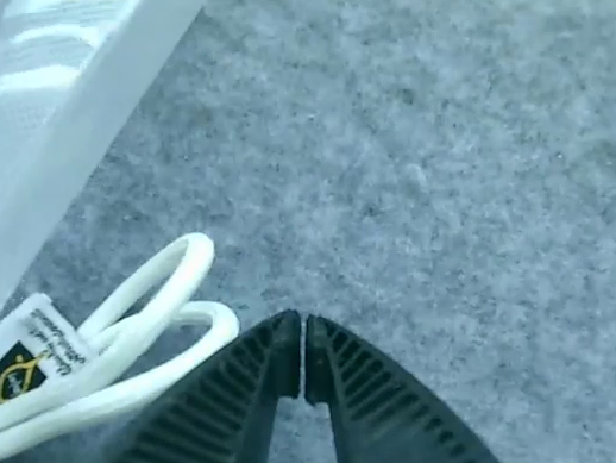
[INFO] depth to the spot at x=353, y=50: 165 millimetres
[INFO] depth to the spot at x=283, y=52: 165 millimetres
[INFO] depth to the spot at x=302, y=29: 167 millimetres
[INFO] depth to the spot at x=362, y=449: 86 millimetres
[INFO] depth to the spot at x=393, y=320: 147 millimetres
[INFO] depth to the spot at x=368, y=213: 153 millimetres
